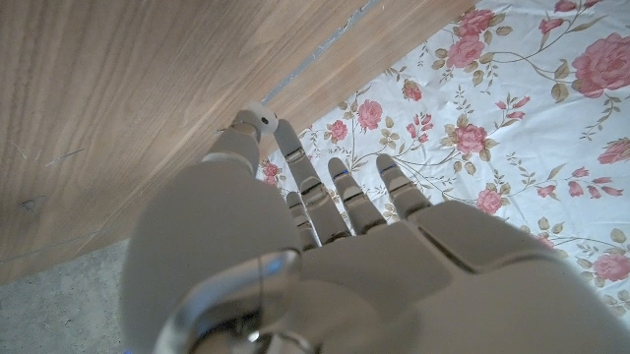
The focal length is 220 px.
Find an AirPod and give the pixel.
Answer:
(262, 119)

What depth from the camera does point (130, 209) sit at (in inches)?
18.97

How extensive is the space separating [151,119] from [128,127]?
2.3 cm

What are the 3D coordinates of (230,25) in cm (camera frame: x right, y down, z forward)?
(-6.7, -12.2, 18.5)

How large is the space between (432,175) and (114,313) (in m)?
0.941

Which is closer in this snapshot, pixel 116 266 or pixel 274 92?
pixel 274 92

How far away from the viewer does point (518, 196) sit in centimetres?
44.0

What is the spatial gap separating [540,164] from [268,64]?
520mm

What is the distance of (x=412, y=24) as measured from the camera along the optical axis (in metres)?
0.357

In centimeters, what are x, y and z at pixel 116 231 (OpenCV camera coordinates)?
(-51.0, 12.0, 57.8)

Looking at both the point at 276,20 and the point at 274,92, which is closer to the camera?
the point at 276,20

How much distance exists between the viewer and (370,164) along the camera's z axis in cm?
56.9

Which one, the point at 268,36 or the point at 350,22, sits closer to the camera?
the point at 268,36

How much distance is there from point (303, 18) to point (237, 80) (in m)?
0.096

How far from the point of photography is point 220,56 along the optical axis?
21.0cm

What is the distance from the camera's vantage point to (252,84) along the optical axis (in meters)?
0.280

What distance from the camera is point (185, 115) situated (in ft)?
0.881

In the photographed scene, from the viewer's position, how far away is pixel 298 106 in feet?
1.413
